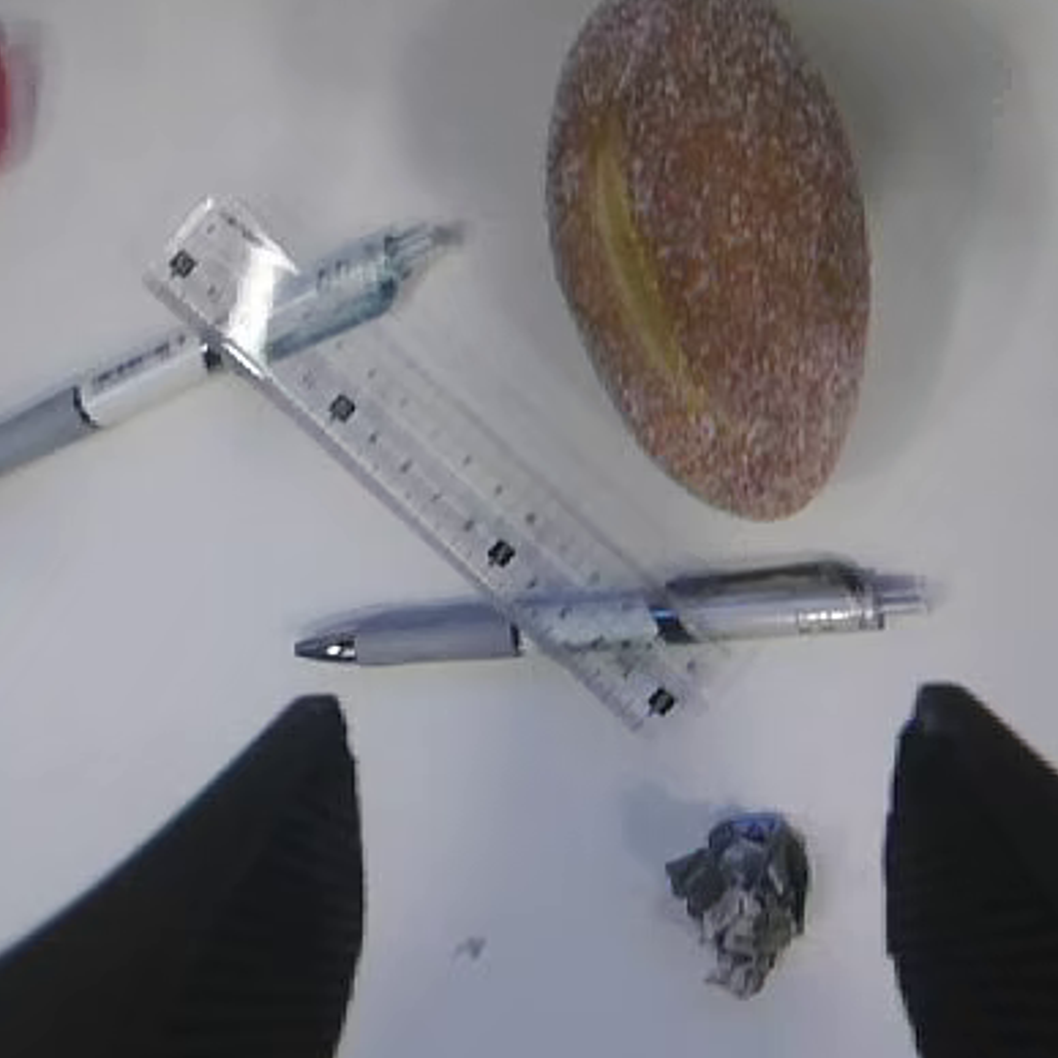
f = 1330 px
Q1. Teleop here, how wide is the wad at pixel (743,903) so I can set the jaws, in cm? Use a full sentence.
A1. The breadth of the wad at pixel (743,903) is about 2.9cm.

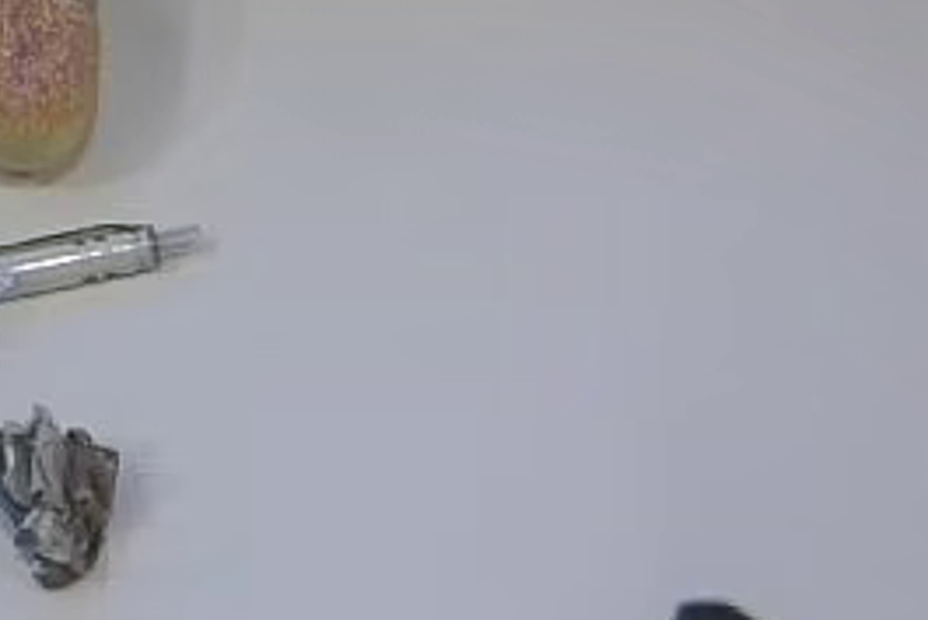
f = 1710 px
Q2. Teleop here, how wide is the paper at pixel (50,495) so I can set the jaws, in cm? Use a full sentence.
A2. The breadth of the paper at pixel (50,495) is about 2.8cm.

